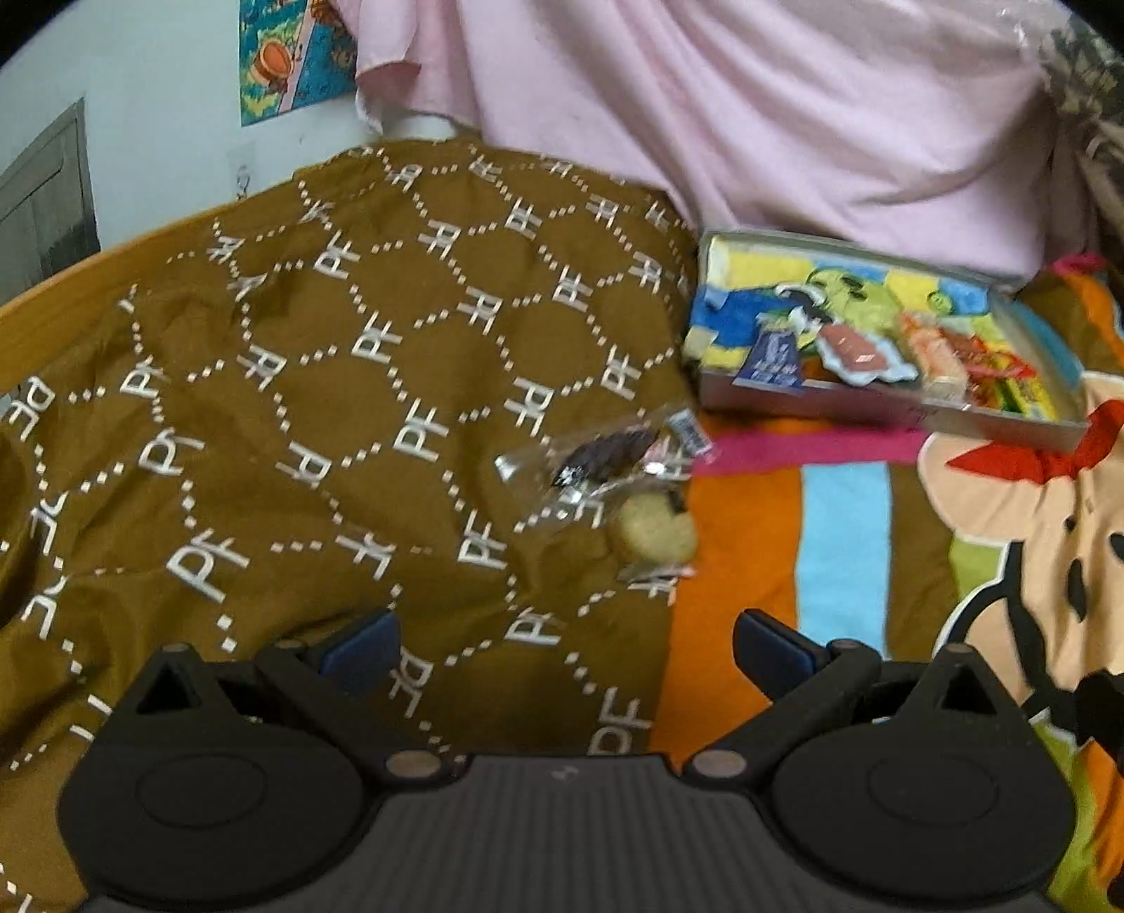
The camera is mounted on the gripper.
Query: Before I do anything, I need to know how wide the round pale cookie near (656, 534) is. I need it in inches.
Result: roughly 1.9 inches
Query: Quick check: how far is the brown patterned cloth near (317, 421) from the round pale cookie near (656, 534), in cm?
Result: roughly 19.9 centimetres
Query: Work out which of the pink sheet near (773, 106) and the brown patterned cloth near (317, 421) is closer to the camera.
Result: the brown patterned cloth
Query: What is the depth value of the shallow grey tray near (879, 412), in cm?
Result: roughly 31.8 centimetres
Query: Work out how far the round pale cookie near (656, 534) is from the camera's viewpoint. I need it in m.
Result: roughly 0.282 metres
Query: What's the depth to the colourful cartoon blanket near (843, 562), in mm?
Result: roughly 279 millimetres
